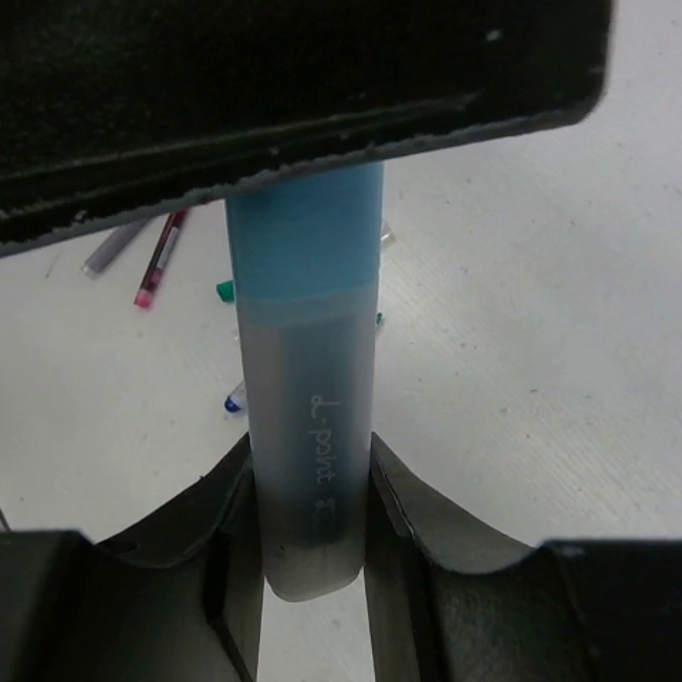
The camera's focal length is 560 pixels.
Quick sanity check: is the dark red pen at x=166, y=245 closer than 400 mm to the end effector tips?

Yes

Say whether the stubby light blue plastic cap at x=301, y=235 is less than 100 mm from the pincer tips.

Yes

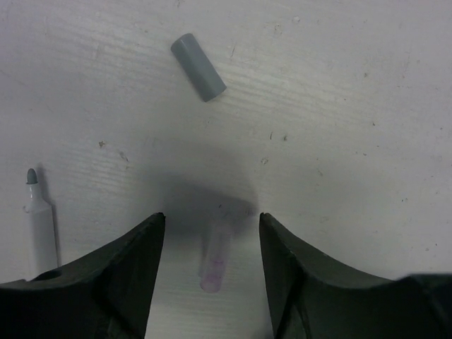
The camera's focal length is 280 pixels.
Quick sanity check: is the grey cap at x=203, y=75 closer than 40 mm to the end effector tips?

No

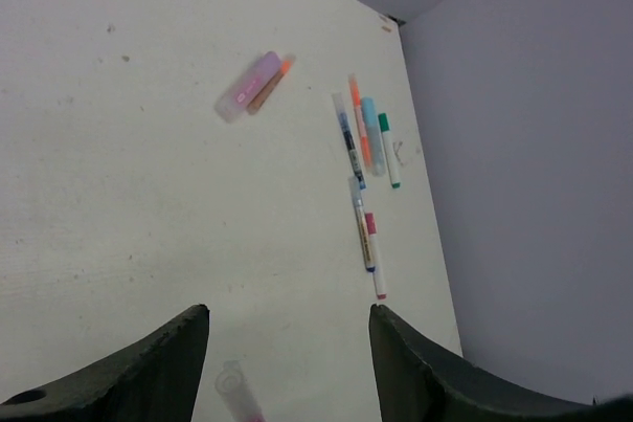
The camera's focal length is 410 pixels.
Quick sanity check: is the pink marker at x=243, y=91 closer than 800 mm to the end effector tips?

Yes

